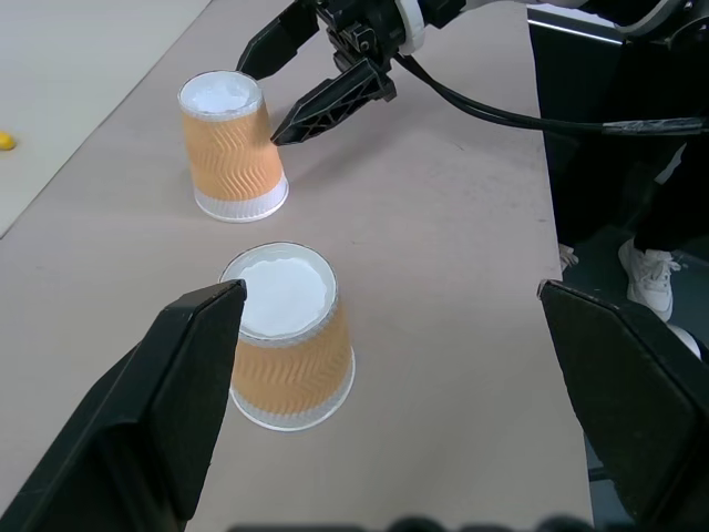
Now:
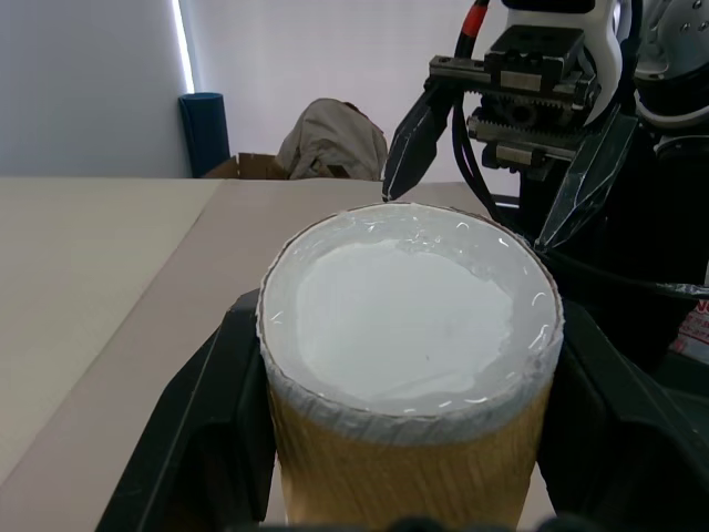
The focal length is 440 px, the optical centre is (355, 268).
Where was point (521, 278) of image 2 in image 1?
moved
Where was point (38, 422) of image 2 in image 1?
[61, 159]
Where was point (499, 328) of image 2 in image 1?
moved
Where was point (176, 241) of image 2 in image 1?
[192, 16]
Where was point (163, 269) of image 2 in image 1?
[177, 43]
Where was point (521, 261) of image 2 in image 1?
moved
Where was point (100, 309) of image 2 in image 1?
[115, 74]
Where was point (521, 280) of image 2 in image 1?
moved
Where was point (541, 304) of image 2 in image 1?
moved
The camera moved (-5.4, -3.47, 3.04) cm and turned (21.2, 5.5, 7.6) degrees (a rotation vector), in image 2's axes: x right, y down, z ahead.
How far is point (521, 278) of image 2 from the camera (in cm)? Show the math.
In image 1: it moved, so can't triangulate
Estimated depth ≈ 7.3 cm
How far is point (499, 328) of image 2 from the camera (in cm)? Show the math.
In image 1: it moved, so can't triangulate
Estimated depth ≈ 6.8 cm
